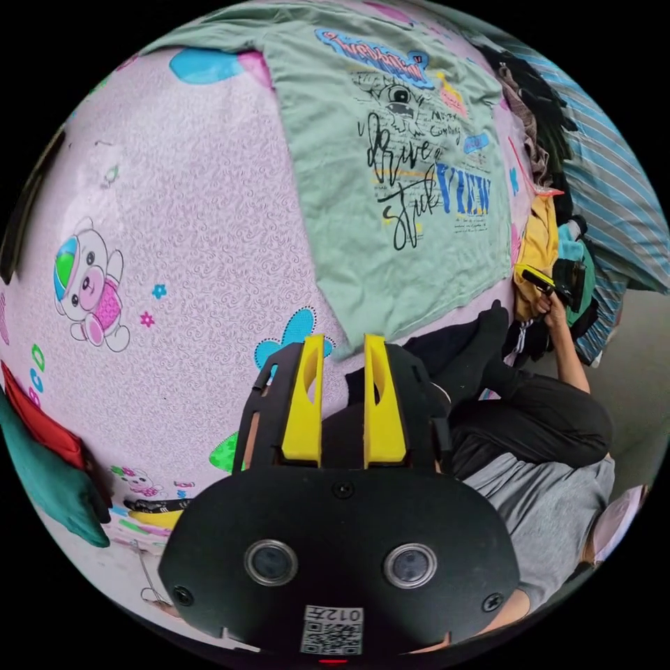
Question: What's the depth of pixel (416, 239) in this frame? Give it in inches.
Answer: Maybe 9.2 in.

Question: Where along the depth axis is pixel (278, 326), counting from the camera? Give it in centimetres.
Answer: 20.8 cm, roughly.

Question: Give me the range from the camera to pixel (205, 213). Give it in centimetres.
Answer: Around 13.0 cm.

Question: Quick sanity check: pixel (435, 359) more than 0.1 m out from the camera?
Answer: yes

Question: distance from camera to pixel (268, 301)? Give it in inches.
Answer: Around 7.6 in.

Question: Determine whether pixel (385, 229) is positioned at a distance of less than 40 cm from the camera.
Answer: yes

